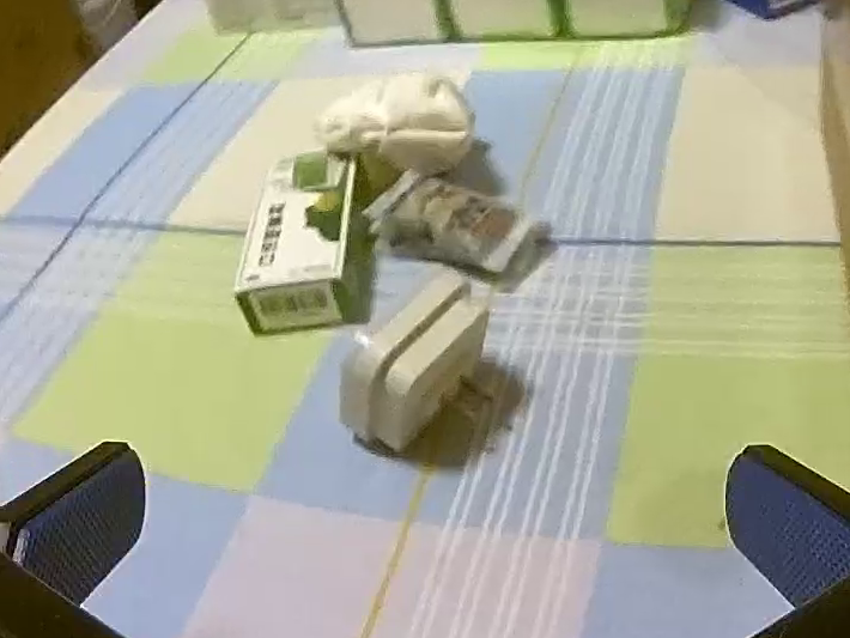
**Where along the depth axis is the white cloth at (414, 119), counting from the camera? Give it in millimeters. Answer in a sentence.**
The white cloth at (414, 119) sits 472 mm from the camera.

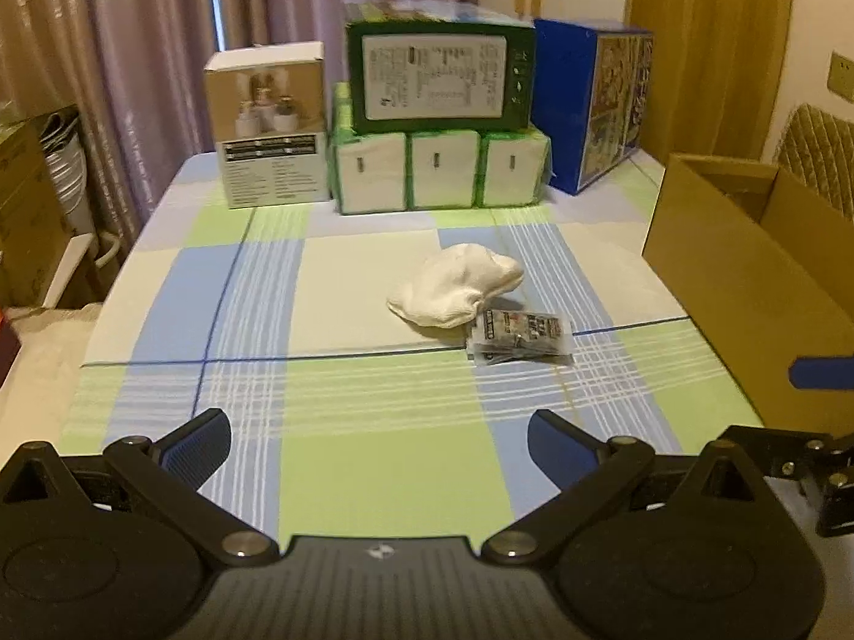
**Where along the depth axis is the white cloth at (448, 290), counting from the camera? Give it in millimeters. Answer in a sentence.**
The white cloth at (448, 290) sits 361 mm from the camera.

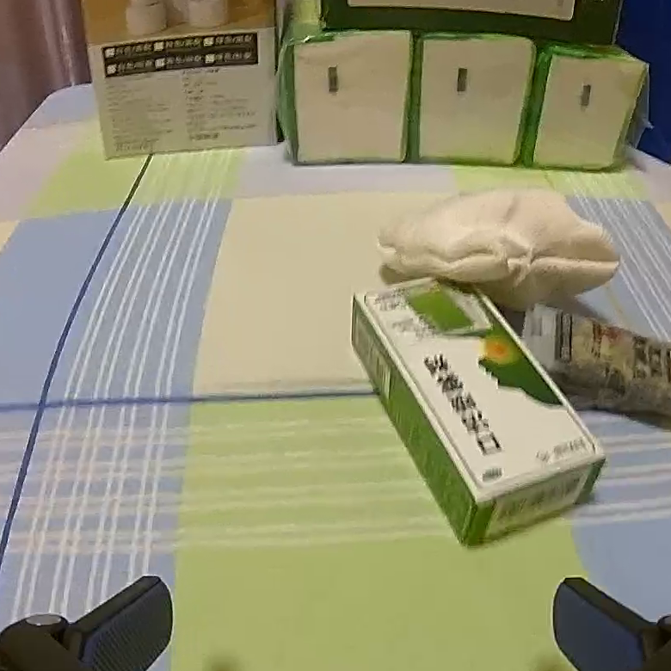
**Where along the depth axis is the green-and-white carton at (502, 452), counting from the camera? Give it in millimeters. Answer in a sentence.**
The green-and-white carton at (502, 452) sits 218 mm from the camera.

